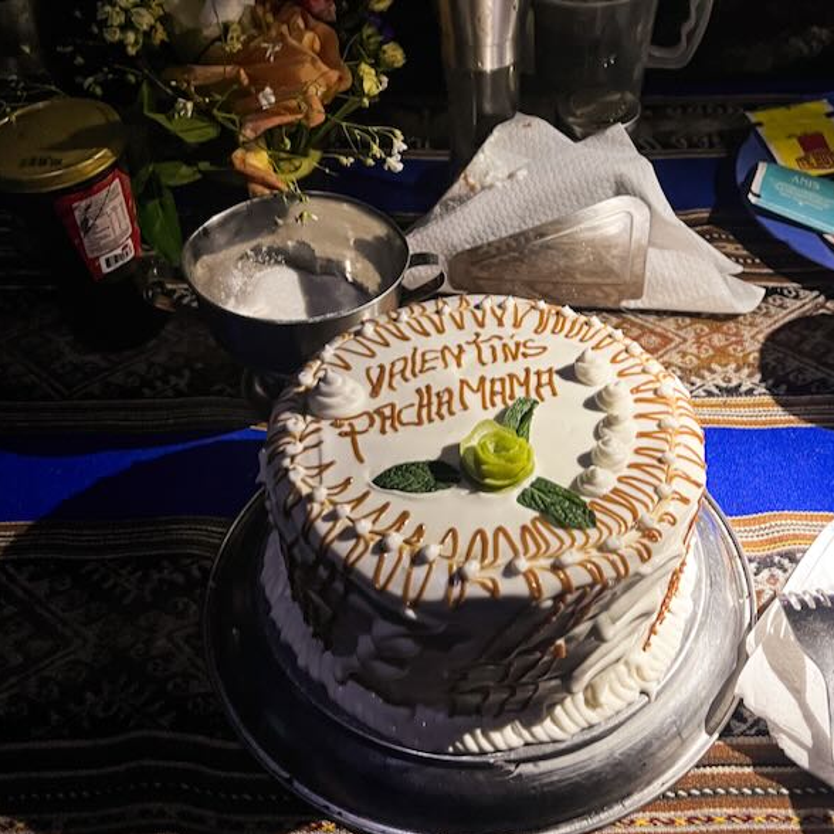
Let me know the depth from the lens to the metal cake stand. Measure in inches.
27.9 inches
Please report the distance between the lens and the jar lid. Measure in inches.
33.3 inches
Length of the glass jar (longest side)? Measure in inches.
5.7 inches
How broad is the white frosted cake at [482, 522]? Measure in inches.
8.4 inches
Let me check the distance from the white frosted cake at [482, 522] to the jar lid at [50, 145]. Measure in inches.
13.7 inches
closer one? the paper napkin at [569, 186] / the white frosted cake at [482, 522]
the white frosted cake
